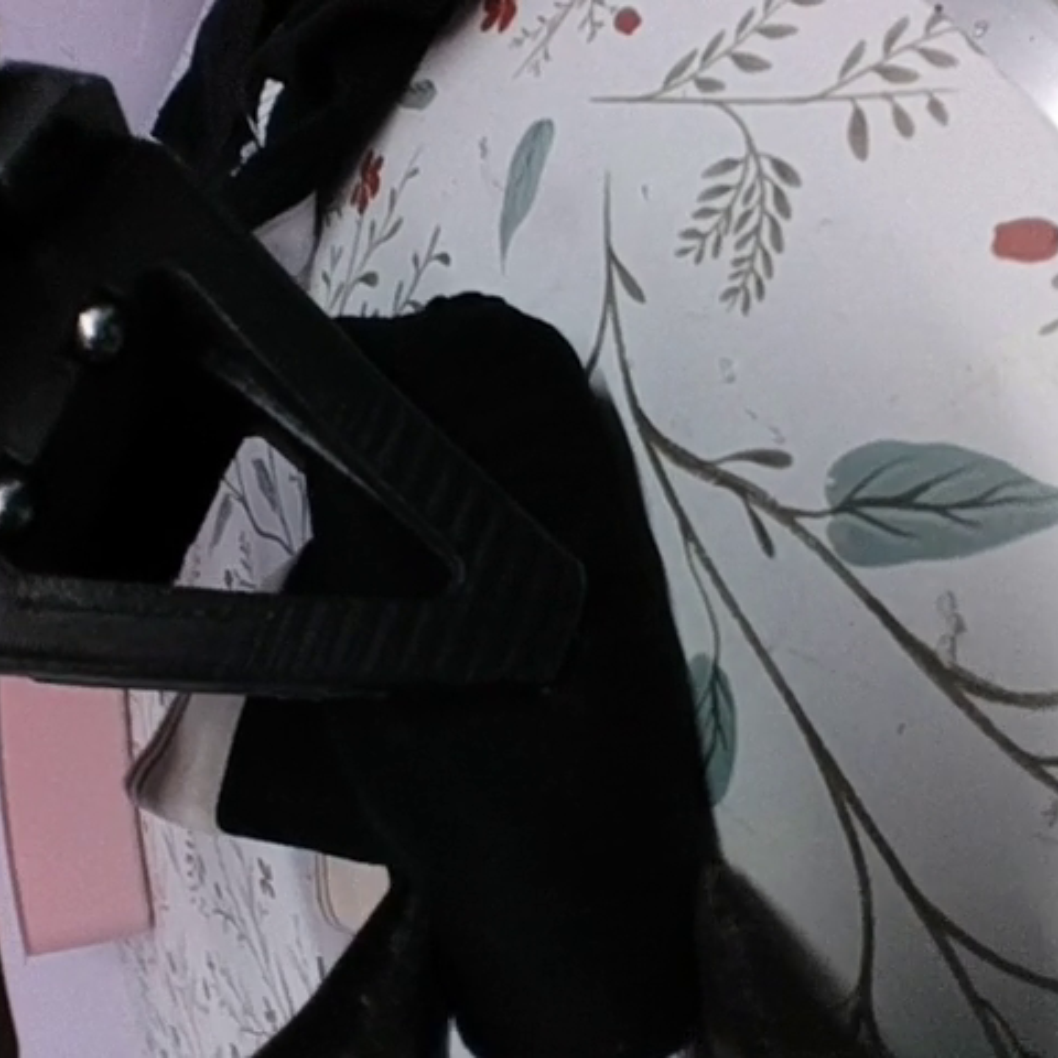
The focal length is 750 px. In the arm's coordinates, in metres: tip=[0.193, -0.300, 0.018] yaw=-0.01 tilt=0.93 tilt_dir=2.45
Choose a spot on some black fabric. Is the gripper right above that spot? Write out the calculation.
Black fabric: at (342, 60)
Spot straight below the gripper: (567, 898)
Offset right in the picture ≈ -0.081 m
Offset up in the picture ≈ 0.176 m
Picture right, in the arm's axes = (cos(yaw), sin(yaw)) = (cos(-0.01), sin(-0.01)) = (1.000, -0.010)
Picture up, in the arm's axes = (-sin(yaw), cos(yaw)) = (0.010, 1.000)
Move = offset right × picture right + offset up × picture up = -0.081 × (1.000, -0.010) + 0.176 × (0.010, 1.000) = (-0.079, 0.177) m
Goal = tip + move = (0.193, -0.300) + (-0.079, 0.177) = (0.114, -0.123) m
Distance to move = √((-0.079)² + 0.177²) = 0.194 m
Lined up (within 0.02 m)? 0.194 ≥ 0.02, so no
